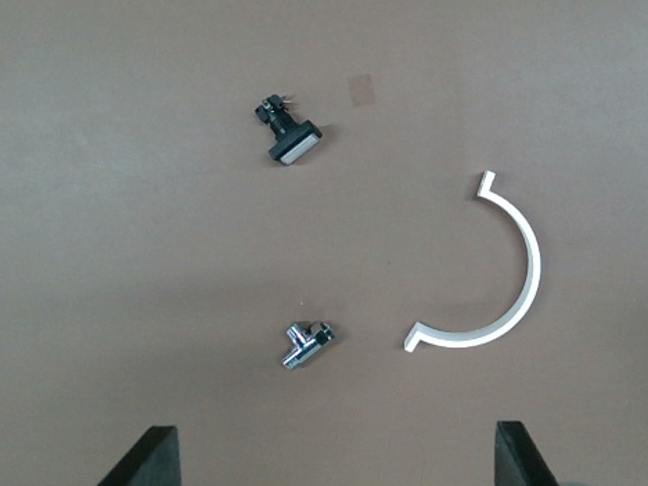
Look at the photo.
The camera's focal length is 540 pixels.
| the white curved strip at 533,267 range from camera | 50 centimetres. |
| the point at 387,168 range from camera | 53 centimetres. |
| the point at 591,251 range from camera | 51 centimetres. |
| the point at 323,236 range from camera | 55 centimetres. |
| the point at 562,261 range from camera | 51 centimetres. |
| the point at 352,74 range from camera | 52 centimetres. |
| the point at 349,252 z-depth | 54 centimetres. |
